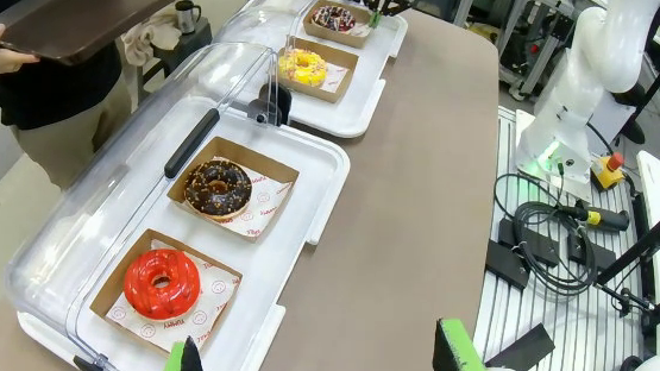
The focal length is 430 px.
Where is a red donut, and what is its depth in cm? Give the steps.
Location: (162, 283)
Endpoints: (125, 284), (199, 284)
Size in the image = 199 - 125 = 74 px
True size ≈ 9.0 cm
Depth = focal length * true size / size in the image = 430 * 9.0 / 74 = 52.3 cm
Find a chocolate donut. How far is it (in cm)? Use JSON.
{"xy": [217, 188], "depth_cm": 58.6}
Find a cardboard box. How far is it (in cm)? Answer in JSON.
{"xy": [335, 57], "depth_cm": 80.1}
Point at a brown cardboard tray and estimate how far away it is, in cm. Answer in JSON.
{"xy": [80, 13], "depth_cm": 53.4}
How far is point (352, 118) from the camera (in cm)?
71.3
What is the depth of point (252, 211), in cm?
59.3
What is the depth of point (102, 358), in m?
0.417
